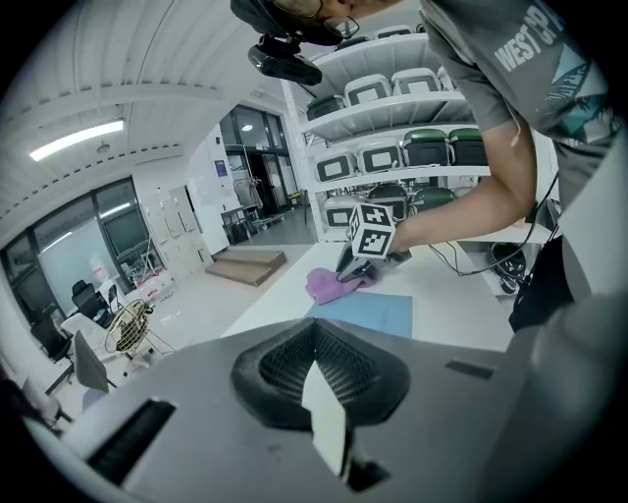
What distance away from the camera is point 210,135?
291.2 cm

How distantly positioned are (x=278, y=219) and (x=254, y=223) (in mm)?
948

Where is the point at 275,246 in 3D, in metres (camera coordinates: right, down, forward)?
(-0.665, -0.026, 2.491)

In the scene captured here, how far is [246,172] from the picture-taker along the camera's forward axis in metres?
4.396

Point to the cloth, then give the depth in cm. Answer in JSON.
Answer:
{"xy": [331, 284], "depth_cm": 35.8}

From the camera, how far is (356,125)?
2.963 feet

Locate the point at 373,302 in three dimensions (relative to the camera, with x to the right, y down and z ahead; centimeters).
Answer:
(12.7, 11.7, 29.4)

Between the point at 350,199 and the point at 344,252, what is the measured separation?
825 millimetres

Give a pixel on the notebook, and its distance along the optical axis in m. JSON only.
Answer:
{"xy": [368, 313], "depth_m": 0.270}

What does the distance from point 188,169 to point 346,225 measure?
3864 mm

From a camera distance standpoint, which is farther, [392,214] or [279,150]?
[279,150]

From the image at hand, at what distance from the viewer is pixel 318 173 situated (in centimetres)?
105.0

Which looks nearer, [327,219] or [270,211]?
[327,219]

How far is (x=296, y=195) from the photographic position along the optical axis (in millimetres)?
6256

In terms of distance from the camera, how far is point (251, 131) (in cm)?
443.2

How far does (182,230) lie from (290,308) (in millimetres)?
3298

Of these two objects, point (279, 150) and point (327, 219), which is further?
point (279, 150)

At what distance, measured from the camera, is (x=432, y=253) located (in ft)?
1.322

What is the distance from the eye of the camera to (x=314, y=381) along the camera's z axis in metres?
0.182
